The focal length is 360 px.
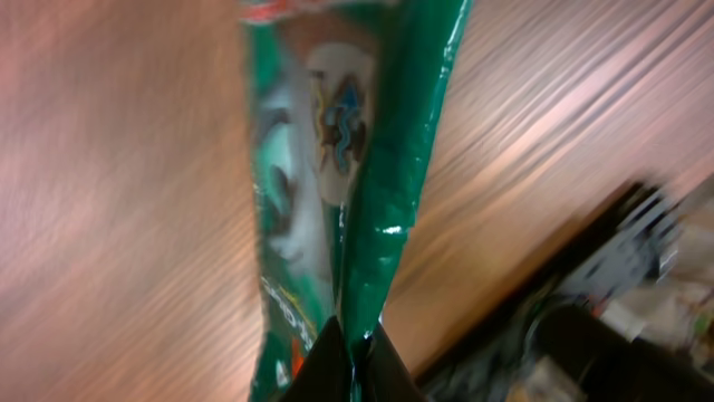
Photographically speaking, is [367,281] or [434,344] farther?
[434,344]

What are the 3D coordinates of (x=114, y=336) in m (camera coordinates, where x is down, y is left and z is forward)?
(0.094, 0.163, 0.245)

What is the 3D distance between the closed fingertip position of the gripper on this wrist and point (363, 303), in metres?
0.01

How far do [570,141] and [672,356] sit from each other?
0.16 m

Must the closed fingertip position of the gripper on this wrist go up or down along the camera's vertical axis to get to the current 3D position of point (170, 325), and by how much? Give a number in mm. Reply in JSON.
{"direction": "down", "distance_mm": 54}

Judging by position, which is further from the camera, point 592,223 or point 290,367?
point 592,223

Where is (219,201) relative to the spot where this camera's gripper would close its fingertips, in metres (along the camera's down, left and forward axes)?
(-0.034, 0.087, 0.139)

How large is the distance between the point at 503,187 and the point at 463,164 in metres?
0.04

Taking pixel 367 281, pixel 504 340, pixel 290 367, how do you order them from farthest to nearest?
1. pixel 504 340
2. pixel 290 367
3. pixel 367 281

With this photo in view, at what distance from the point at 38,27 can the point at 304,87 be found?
135mm

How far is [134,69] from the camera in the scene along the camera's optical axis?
197mm

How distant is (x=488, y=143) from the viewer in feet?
0.89

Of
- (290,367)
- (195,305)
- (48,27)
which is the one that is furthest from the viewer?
(290,367)

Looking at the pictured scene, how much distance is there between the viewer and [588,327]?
27.1 cm

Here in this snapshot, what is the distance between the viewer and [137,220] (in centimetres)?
22.4

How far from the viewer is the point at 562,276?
30.6 centimetres

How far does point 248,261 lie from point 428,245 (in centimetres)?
13.8

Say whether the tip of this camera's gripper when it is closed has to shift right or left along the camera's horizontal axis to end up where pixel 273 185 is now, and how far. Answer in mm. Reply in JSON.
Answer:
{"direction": "left", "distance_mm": 52}

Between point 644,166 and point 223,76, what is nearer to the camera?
point 223,76

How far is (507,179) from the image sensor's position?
28.6 cm

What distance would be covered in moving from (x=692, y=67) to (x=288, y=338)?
1.289 ft

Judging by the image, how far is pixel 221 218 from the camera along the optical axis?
23.7 centimetres

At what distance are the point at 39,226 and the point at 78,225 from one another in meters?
0.02

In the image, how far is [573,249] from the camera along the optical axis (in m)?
0.33

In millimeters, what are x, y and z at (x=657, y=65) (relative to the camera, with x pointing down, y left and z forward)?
(-108, -244, 288)

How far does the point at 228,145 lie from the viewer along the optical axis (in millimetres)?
223

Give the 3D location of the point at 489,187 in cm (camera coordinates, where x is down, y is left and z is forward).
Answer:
(-1.0, -10.7, 28.4)
